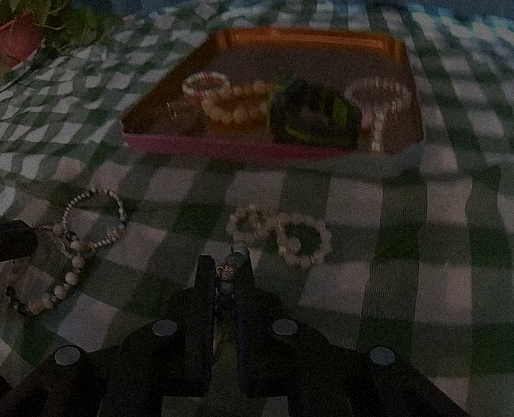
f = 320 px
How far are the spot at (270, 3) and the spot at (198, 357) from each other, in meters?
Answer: 0.62 m.
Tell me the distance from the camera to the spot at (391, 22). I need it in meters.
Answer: 0.38 m.
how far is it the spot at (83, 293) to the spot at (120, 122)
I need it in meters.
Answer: 0.16 m.
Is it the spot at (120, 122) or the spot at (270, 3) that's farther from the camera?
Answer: The spot at (270, 3).
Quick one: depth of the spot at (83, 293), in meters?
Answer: 0.16 m.
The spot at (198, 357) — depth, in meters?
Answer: 0.07 m.
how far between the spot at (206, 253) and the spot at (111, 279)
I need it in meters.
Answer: 0.06 m.
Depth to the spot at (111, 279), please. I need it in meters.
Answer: 0.17 m.
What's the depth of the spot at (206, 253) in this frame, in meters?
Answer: 0.17 m.
